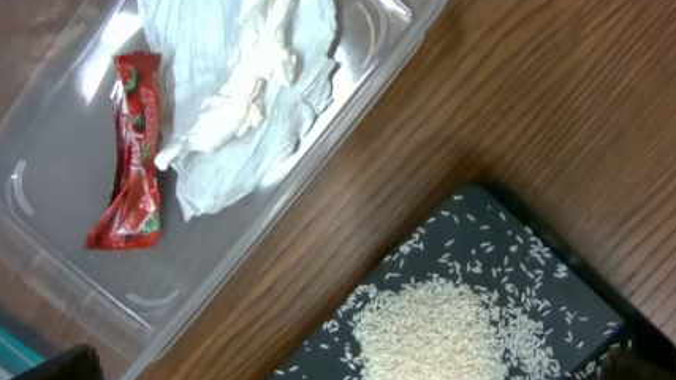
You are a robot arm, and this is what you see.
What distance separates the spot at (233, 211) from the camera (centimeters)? 35.7 centimeters or so.
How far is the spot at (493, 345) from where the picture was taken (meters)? Roughly 0.353 meters.
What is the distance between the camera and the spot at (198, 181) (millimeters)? About 342 millimeters from the camera.
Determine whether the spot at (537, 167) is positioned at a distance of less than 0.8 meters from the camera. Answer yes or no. yes
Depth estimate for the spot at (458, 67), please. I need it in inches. Close to 13.0 inches.
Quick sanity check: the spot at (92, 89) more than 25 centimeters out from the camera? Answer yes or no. yes
